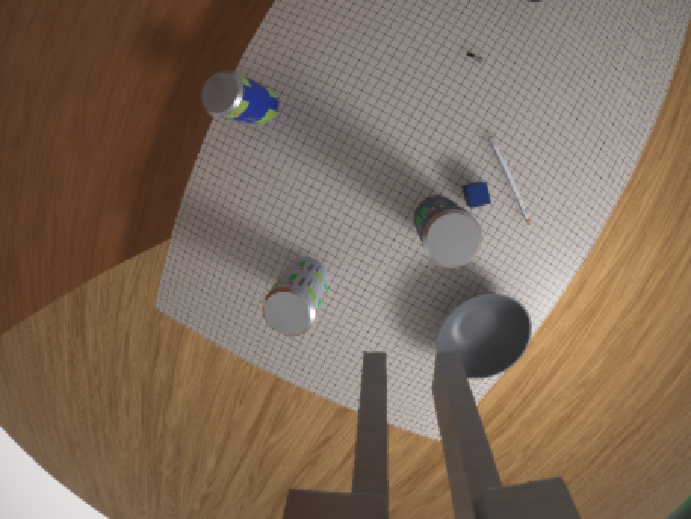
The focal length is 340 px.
Determine whether the pencil at (x=508, y=177) is located at a distance greater than 88 centimeters from the camera.
Answer: No.
Determine whether the can at (x=446, y=232) is located at a distance greater than 60 centimeters from the camera.
Answer: No.
Determine whether the block at (x=477, y=194) is located at a distance greater than 24 centimeters from the camera.
Answer: Yes.
Determine whether the point at (x=183, y=91) is located at a distance greater than 120 centimeters from the camera.
Answer: No.
Determine whether the bowl at (x=486, y=333) is located at a distance greater than 90 centimeters from the camera.
Answer: No.
Determine whether the point at (x=634, y=247) is located at a distance greater than 73 centimeters from the camera.
Answer: Yes.
Which has the lower depth value, the point at (x=354, y=46) or the point at (x=173, y=313)?
Answer: The point at (x=354, y=46).
how far between the block at (x=477, y=194) and the can at (x=446, y=232)
Answer: Roughly 11.3 centimeters.
